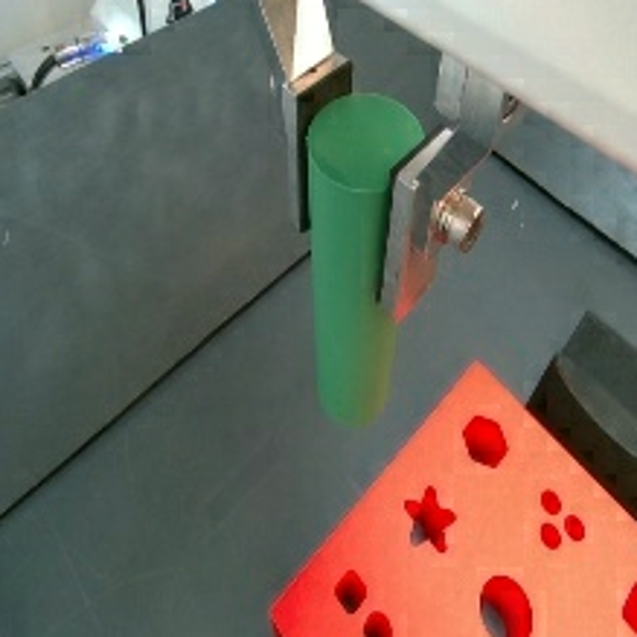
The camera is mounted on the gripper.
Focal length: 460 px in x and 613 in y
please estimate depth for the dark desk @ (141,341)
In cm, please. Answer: around 41.4 cm
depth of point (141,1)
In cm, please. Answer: around 52.3 cm
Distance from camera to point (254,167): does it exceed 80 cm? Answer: no
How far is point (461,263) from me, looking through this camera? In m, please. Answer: around 0.510 m
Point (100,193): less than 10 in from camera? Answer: no
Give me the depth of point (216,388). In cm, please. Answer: around 42.8 cm
